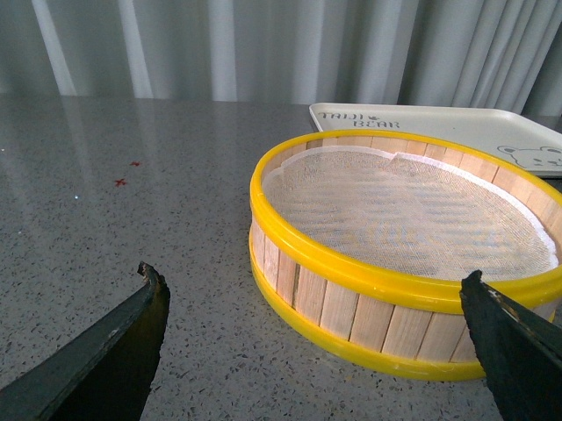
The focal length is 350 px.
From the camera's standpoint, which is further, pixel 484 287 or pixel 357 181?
pixel 357 181

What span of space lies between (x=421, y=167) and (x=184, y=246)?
9.25 inches

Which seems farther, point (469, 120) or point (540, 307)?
point (469, 120)

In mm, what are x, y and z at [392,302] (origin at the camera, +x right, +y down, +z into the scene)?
(54, 42, 167)

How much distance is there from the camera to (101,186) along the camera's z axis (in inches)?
14.43

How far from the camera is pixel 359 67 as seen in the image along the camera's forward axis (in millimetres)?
672

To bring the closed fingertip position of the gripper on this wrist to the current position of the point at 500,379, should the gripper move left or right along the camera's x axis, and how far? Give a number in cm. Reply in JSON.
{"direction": "right", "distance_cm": 4.5}

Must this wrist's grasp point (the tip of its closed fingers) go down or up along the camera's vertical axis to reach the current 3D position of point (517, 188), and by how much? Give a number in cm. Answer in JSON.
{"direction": "up", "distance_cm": 4.4}

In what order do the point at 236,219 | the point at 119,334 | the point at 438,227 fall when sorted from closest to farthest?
the point at 119,334 → the point at 438,227 → the point at 236,219

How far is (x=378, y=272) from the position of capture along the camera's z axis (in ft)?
0.552

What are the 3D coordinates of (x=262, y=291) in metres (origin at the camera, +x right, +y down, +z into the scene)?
(-0.012, 0.052, 0.239)

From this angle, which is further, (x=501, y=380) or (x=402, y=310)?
(x=402, y=310)

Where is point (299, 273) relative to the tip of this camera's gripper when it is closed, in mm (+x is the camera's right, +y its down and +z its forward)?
(2, 11, 95)

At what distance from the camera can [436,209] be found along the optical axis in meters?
0.296

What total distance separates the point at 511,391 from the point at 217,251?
0.744 ft

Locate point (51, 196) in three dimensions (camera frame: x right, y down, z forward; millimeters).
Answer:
(-227, -18, 343)

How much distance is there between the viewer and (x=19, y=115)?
22.01 inches

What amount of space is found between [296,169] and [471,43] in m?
0.513

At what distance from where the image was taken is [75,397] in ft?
0.200

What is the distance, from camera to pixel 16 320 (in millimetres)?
217

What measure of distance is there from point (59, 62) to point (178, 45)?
21.5cm

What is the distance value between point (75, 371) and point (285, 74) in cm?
67.8

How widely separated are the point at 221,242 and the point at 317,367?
0.133 m

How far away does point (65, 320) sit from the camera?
0.218 metres

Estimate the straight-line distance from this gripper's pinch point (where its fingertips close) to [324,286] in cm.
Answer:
8.8

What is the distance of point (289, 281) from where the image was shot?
20.7cm

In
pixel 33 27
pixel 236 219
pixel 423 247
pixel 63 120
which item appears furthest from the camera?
pixel 33 27
